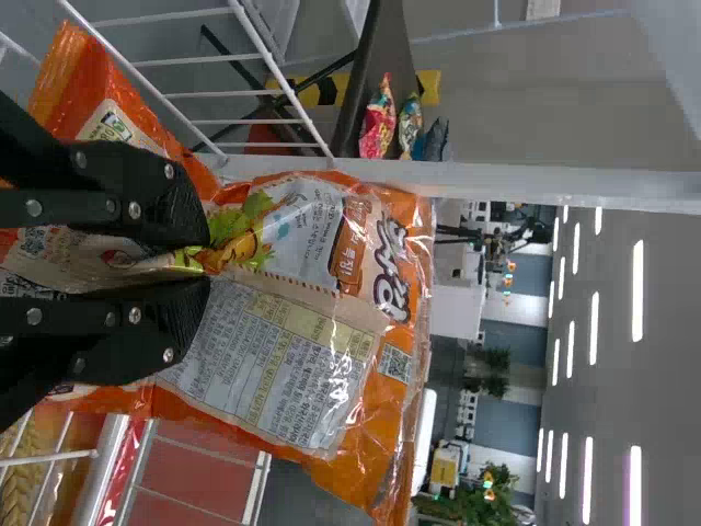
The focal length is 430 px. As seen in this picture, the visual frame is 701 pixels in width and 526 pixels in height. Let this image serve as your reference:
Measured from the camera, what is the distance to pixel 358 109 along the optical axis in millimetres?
1041

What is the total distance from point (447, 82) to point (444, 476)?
22.855ft

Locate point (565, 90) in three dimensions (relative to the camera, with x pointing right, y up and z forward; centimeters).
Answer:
(78.5, 63.7, 159.9)

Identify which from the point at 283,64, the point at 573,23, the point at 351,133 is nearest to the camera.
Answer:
the point at 351,133

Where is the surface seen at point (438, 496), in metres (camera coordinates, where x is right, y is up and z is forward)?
(1.384, -3.943, 7.129)

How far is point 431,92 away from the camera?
1710 mm

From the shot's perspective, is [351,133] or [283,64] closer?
[351,133]

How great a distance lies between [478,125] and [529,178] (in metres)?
1.757

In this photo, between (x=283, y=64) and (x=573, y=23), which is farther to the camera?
(x=283, y=64)

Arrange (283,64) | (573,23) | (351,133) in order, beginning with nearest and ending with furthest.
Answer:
(351,133) → (573,23) → (283,64)

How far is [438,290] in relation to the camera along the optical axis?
16.681 feet

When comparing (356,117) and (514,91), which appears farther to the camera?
(514,91)

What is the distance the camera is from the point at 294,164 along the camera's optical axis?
268mm

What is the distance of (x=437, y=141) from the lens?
4.753 ft

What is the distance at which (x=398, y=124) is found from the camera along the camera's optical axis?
1309mm

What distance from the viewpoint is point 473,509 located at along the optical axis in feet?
23.120

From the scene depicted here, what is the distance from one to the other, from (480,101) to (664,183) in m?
1.705

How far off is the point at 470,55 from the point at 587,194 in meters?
1.657

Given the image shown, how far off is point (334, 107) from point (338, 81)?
120 mm

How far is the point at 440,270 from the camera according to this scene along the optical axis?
6.429 metres

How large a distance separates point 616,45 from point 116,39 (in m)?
1.636

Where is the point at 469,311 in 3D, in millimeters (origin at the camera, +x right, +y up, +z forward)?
(1275, -576, 4838)

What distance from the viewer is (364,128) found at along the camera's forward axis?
1035 millimetres
